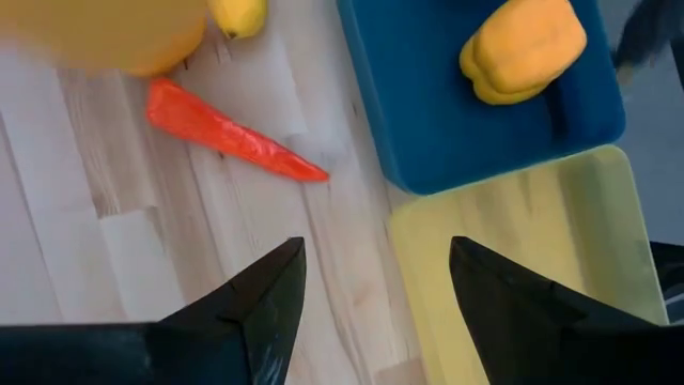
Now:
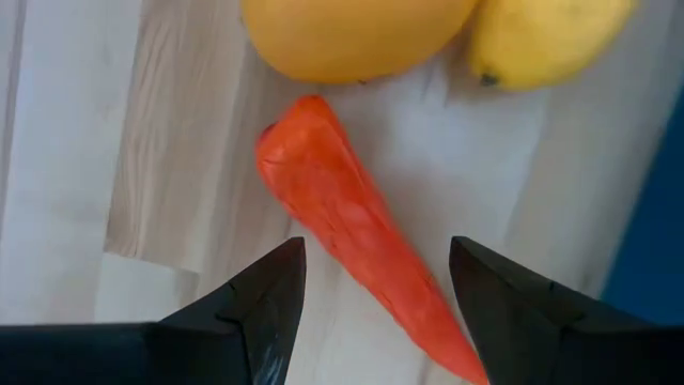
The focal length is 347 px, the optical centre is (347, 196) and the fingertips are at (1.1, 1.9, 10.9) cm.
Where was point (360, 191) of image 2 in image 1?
[204, 108]
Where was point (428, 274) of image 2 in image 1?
[261, 134]
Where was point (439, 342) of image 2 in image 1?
[294, 168]
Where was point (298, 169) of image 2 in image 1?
[166, 108]
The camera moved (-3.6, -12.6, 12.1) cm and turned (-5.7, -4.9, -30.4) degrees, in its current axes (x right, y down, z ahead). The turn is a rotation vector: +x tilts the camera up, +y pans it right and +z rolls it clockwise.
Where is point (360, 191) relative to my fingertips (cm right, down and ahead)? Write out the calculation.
Same point in image 1: (204, 108)
Lens distortion: small
With the camera's turn undone = (204, 108) rotated by (5.7, 4.9, 30.4) degrees = (305, 20)
Disparity in y = 20 − 191 = -171 px
Pixels from centre = 20 − 196 = -176 px
Depth = (focal length × move down − pixels from centre × move ahead) ÷ disparity = (347 × (-12.6) − (-176) × 12.1) ÷ (-171) = (-4372.2 − (-2129.6)) ÷ (-171) = -2242.6 ÷ (-171) = 13.1 cm
Right of the camera = (x − centre x) × depth ÷ focal length = (360 − 347) × 13.1 ÷ 347 = 0.5 cm
Down from the camera = (y − centre y) × depth ÷ focal length = (191 − 196) × 13.1 ÷ 347 = -0.2 cm
Offset = (right, down, depth) − fingertips = (0.5, -0.2, 13.1) − (1.1, 1.9, 10.9) = (-0.6, -2.1, 2.2) cm
Between the fingers? no
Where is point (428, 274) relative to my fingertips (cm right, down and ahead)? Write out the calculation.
Same point in image 1: (261, 134)
Lens distortion: small
With the camera's turn undone = (261, 134) rotated by (5.7, 4.9, 30.4) degrees = (341, 72)
Disparity in y = 72 − 274 = -202 px
Pixels from centre = 72 − 196 = -124 px
Depth = (focal length × move down − pixels from centre × move ahead) ÷ disparity = (347 × (-12.6) − (-124) × 12.1) ÷ (-202) = (-4372.2 − (-1500.4)) ÷ (-202) = -2871.8 ÷ (-202) = 14.2 cm
Right of the camera = (x − centre x) × depth ÷ focal length = (428 − 347) × 14.2 ÷ 347 = 3.3 cm
Down from the camera = (y − centre y) × depth ÷ focal length = (274 − 196) × 14.2 ÷ 347 = 3.2 cm
Offset = (right, down, depth) − fingertips = (3.3, 3.2, 14.2) − (1.1, 1.9, 10.9) = (2.2, 1.3, 3.3) cm
Between the fingers? no
